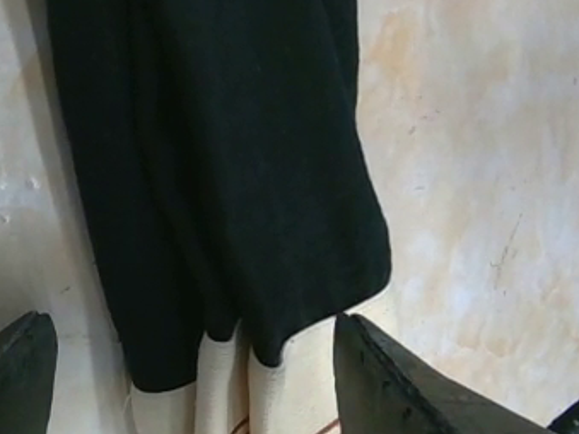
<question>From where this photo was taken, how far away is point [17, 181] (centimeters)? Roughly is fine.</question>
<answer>14 centimeters</answer>
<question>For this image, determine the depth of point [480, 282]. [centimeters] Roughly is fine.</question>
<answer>29 centimeters</answer>
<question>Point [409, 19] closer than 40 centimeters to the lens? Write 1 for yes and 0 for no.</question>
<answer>1</answer>
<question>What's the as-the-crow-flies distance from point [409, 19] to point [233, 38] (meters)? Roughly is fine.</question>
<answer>0.09 meters</answer>
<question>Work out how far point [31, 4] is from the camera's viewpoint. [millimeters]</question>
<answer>137 millimeters</answer>
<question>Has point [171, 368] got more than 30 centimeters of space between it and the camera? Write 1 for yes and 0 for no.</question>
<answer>0</answer>
